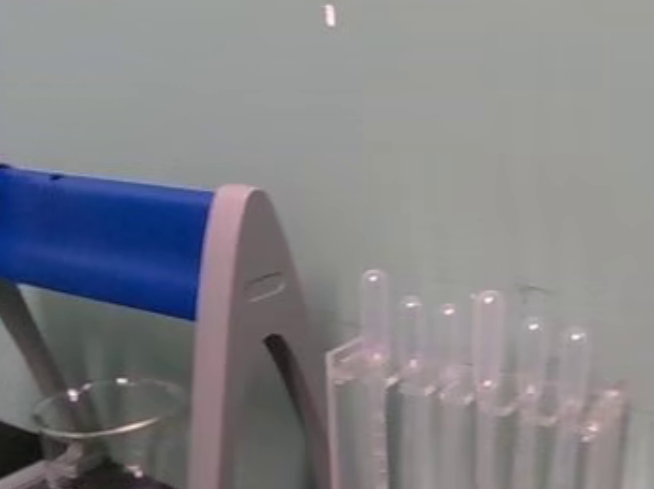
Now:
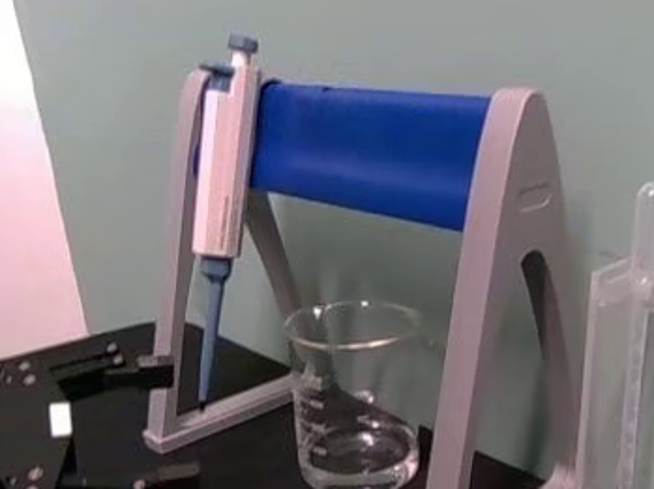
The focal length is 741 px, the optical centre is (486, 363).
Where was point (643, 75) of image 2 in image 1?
[368, 165]
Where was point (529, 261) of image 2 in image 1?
[272, 343]
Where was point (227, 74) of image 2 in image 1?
out of view
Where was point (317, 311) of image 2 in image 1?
[73, 394]
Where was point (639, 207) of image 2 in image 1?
[364, 291]
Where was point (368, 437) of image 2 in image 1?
out of view
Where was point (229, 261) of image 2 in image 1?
out of view
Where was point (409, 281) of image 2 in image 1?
[174, 355]
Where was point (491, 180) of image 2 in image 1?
[218, 274]
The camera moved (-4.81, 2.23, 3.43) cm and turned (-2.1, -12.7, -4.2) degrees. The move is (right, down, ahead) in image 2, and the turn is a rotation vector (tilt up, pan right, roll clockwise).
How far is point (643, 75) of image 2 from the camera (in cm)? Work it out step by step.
In image 1: (368, 165)
Lens distortion: small
Without the rotation = (368, 165) rotated by (2.1, 12.7, 4.2) degrees = (549, 135)
Parallax in x = 549 - 643 = -94 px
Pixels from centre = 549 - 486 = 63 px
Depth = (focal length · move right - pixels from centre · move ahead) / parallax = (741 · (-4.81) - 63 · 3.43) / (-94) = (-3564.21 - 216.09) / (-94) = -3780.3 / (-94) = 40.2 cm
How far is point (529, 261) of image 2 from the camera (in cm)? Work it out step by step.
In image 1: (272, 343)
Lens distortion: small
Without the rotation = (272, 343) rotated by (2.1, 12.7, 4.2) degrees = (444, 308)
Parallax in x = 444 - 529 = -85 px
Pixels from centre = 444 - 486 = -42 px
Depth = (focal length · move right - pixels from centre · move ahead) / parallax = (741 · (-4.81) - (-42) · 3.43) / (-85) = (-3564.21 - (-144.06)) / (-85) = -3420.15 / (-85) = 40.2 cm
